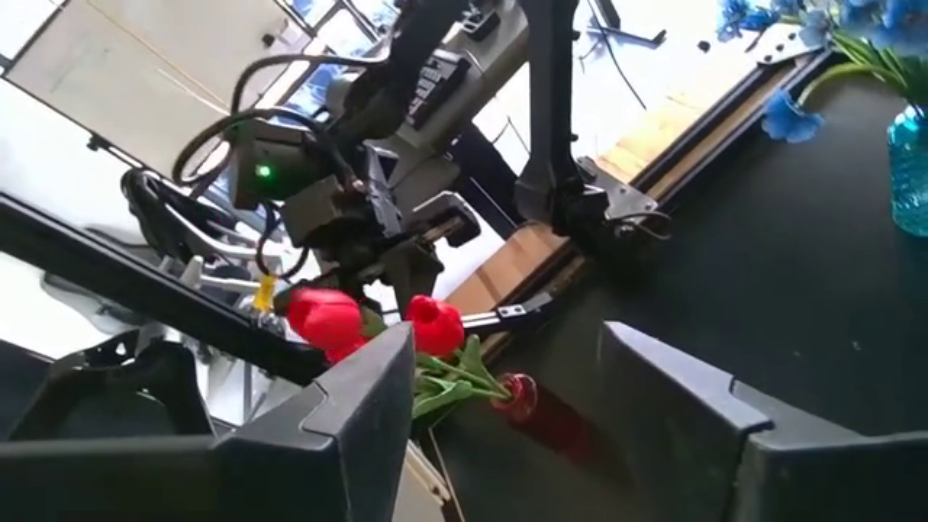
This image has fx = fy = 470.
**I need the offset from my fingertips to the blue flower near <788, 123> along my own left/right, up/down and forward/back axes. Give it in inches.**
7.3 inches to the right / 1.3 inches up / 8.2 inches forward

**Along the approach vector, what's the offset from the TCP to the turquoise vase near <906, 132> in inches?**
11.4 inches

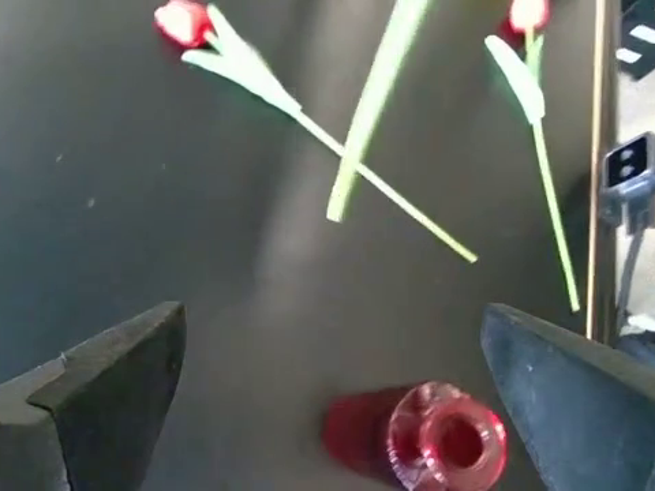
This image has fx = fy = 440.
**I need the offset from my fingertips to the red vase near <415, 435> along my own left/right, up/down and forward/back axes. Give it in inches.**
1.5 inches to the right / 3.2 inches down / 2.0 inches forward

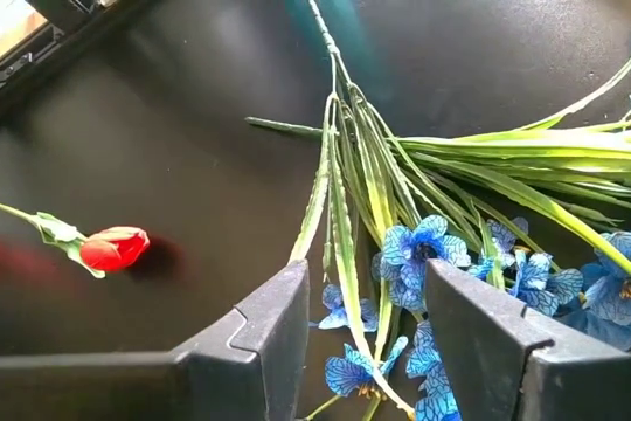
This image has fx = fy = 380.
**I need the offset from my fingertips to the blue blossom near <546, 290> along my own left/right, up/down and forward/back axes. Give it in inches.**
3.0 inches to the right / 1.2 inches down / 1.6 inches forward

